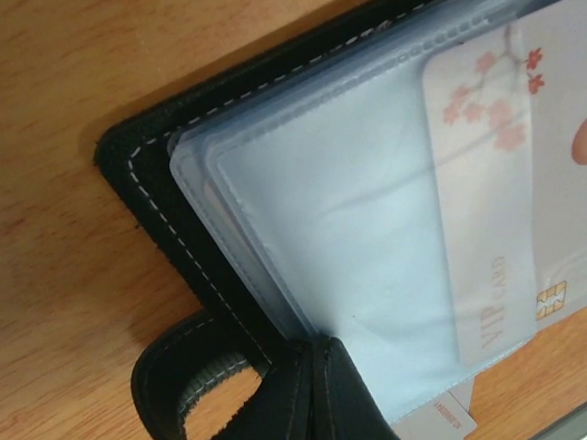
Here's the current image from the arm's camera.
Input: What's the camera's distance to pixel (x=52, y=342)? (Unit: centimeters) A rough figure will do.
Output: Somewhere near 8 cm.
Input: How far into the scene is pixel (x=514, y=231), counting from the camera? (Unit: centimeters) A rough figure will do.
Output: Close to 9 cm.
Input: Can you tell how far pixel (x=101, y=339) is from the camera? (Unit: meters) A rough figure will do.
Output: Around 0.09 m.
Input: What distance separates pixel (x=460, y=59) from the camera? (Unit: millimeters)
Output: The camera is 64 mm from pixel (x=460, y=59).
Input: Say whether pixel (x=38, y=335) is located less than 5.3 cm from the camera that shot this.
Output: No
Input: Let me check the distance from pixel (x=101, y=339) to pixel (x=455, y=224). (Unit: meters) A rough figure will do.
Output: Somewhere around 0.07 m.
